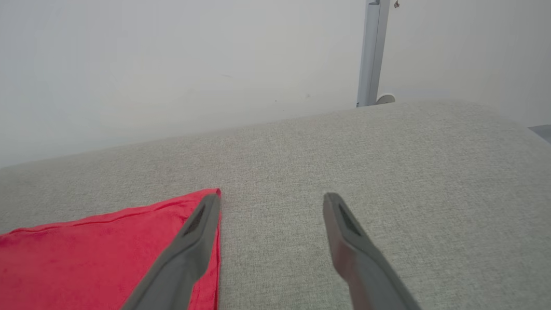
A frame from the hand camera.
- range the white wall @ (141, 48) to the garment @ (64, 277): 37.1 centimetres.
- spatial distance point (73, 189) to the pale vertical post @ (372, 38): 55.8 centimetres.
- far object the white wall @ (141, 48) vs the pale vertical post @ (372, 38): The pale vertical post.
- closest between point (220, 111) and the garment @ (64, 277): The garment @ (64, 277).
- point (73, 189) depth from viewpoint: 28.7 centimetres.
